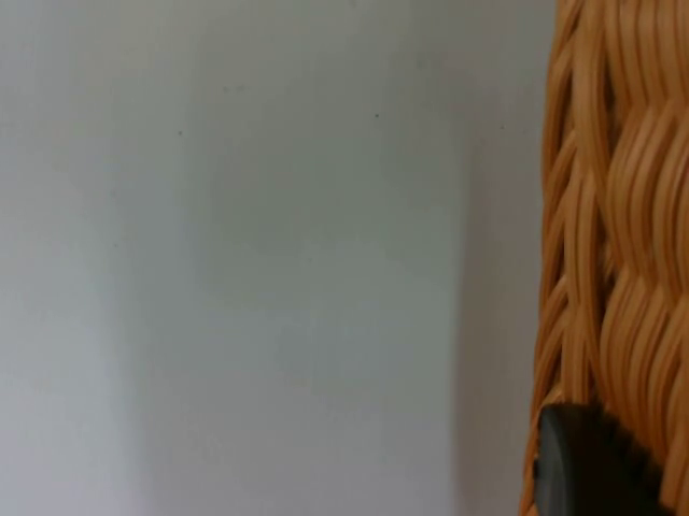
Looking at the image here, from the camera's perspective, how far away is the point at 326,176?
197 mm

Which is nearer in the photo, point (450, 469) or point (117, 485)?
point (117, 485)

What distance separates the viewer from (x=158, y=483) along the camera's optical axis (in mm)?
200

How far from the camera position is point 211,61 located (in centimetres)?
17.6

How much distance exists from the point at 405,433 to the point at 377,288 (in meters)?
0.057

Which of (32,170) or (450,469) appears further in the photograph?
(450,469)

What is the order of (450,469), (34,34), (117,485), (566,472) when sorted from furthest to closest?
(450,469)
(117,485)
(34,34)
(566,472)

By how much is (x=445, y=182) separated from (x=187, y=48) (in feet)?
0.291

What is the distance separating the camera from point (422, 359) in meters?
0.230

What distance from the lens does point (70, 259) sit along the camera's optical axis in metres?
0.174

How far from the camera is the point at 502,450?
25.6 cm

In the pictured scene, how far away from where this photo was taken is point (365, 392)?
223 millimetres

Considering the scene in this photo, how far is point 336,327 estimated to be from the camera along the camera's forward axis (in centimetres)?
21.2

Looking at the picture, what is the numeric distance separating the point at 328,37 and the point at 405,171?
0.046 meters

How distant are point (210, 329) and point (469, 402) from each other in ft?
0.338

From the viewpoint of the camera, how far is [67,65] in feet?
0.532

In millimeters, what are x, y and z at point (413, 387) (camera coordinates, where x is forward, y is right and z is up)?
(231, 23, -41)

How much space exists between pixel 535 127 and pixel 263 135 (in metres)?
0.095

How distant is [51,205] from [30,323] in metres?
0.031

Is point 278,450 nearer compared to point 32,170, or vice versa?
point 32,170

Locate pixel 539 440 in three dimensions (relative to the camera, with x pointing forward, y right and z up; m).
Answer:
(0.129, 0.037, -0.033)

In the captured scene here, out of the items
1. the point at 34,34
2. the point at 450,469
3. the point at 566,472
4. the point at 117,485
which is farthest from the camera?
the point at 450,469

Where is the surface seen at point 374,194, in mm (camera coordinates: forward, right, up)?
(205, 8, 24)
